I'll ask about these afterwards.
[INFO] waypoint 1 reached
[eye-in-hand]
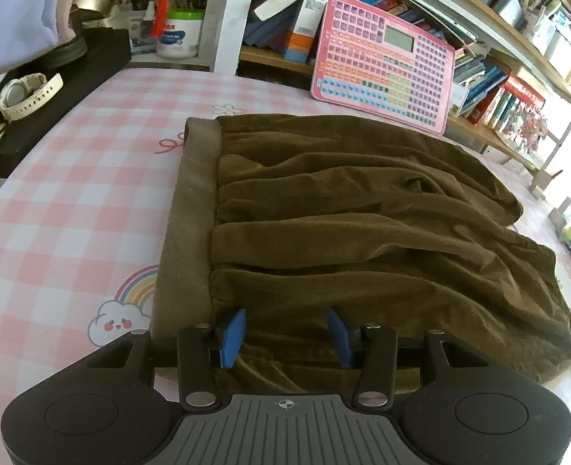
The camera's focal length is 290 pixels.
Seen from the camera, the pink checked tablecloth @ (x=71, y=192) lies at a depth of 20 cm.
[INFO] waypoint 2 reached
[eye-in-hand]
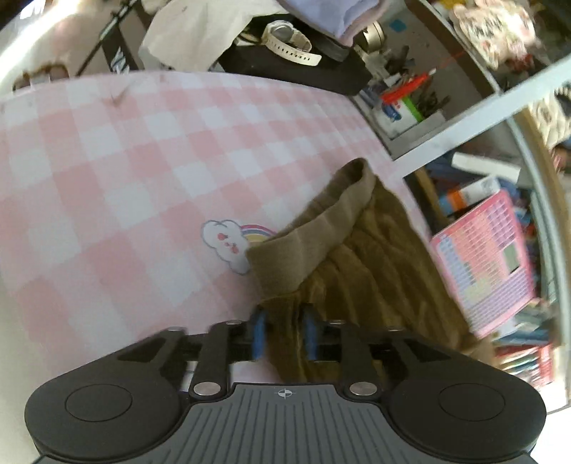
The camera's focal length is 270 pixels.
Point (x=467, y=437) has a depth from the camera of 4 cm.
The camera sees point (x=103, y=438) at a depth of 4 cm.
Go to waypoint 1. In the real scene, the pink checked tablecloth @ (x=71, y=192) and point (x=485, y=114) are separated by 87 cm, point to point.
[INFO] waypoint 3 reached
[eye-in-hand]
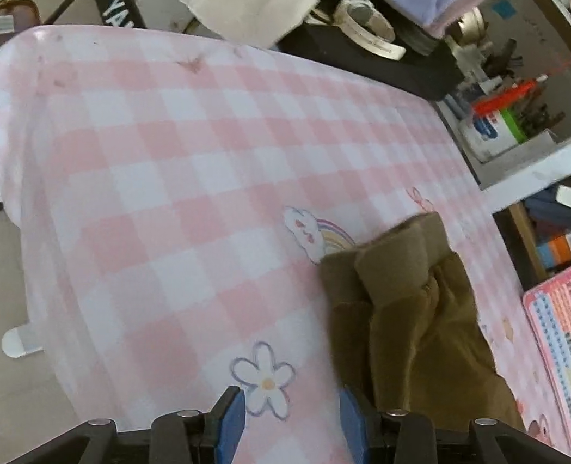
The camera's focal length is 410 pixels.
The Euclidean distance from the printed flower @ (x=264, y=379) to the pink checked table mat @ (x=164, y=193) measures 11 cm.
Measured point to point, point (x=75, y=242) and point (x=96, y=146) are 5 cm apart.
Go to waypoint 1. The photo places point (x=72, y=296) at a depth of 15 cm.
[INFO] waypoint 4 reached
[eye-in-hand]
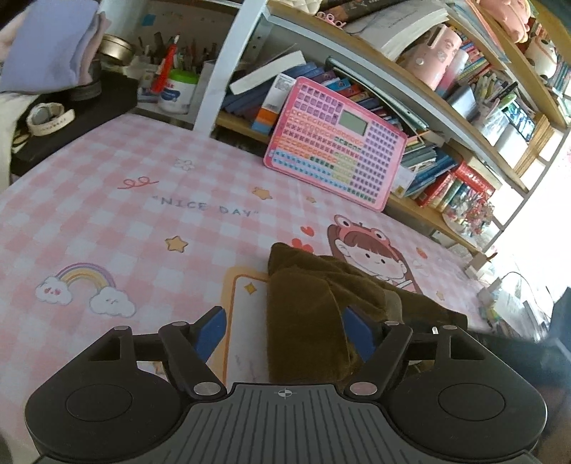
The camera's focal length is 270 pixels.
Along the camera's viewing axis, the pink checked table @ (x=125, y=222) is 27 cm out.
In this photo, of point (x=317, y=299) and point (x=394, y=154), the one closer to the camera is point (x=317, y=299).
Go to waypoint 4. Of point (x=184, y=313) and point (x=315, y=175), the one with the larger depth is point (x=315, y=175).
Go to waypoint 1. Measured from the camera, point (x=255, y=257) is 17 cm away.
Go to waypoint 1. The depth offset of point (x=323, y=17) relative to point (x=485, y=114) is -20 cm.
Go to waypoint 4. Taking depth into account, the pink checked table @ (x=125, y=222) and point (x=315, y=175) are 40 cm apart.
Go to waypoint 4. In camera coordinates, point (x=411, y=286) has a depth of 45 cm.
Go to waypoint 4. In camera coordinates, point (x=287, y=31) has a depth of 59 cm.
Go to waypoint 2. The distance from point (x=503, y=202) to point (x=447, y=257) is 18 cm.
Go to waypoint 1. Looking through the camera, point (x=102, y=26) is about 38 cm away.
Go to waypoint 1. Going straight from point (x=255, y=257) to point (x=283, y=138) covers 14 cm.
